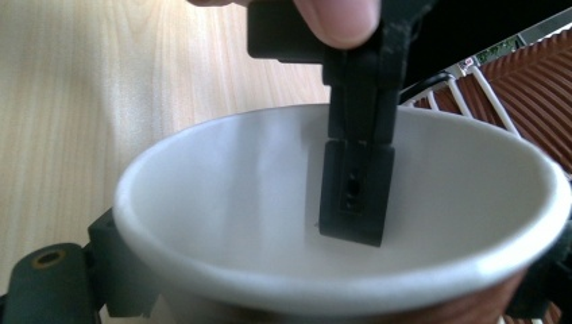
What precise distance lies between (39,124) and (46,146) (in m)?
0.011

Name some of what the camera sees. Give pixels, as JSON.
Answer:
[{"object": "cup", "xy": [223, 176]}]

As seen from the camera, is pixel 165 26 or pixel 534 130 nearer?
pixel 534 130

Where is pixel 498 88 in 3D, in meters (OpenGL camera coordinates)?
(0.119, 0.041, -0.163)

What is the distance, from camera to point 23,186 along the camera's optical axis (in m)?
0.115

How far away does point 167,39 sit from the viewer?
0.207 metres

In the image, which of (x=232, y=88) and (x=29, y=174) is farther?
(x=232, y=88)

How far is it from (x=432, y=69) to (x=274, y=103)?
132 mm

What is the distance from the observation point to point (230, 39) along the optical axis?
0.263 m

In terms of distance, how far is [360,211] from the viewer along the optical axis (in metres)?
0.087

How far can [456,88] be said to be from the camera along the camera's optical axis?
7.01 inches

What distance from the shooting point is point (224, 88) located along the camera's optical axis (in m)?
0.230

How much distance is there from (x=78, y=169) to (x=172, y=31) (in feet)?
0.419

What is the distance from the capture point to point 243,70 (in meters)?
0.259

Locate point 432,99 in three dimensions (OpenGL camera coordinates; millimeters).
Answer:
(94, 40, -187)

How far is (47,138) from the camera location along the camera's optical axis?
0.420 feet

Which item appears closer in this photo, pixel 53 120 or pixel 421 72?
pixel 53 120

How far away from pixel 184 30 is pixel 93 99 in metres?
0.102
